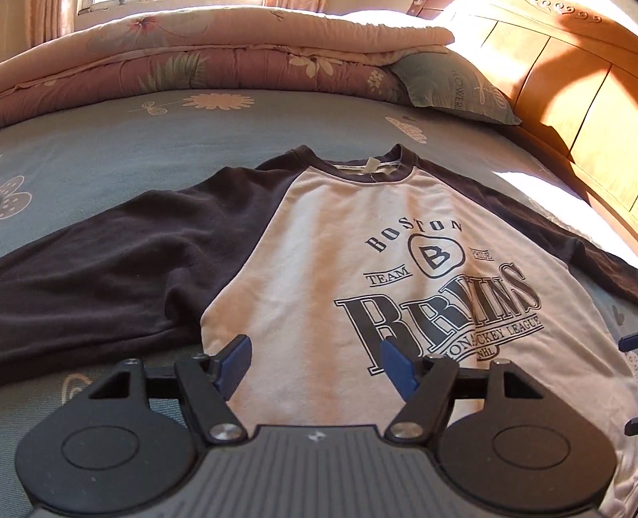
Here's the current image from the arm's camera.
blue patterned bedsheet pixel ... x=113, y=147
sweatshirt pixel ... x=328, y=271
